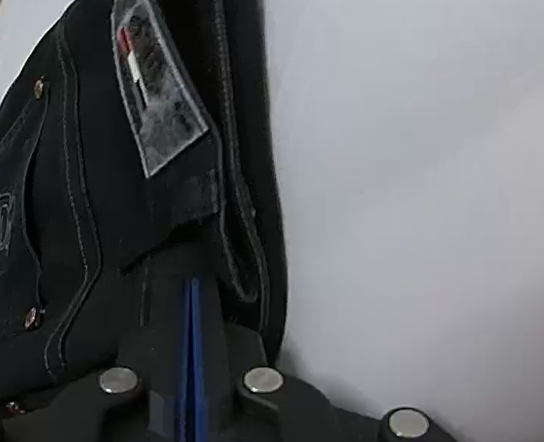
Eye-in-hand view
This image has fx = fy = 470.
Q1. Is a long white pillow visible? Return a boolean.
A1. false

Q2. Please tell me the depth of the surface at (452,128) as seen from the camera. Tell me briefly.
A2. The depth is 11.3cm.

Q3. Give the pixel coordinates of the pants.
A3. (114,134)

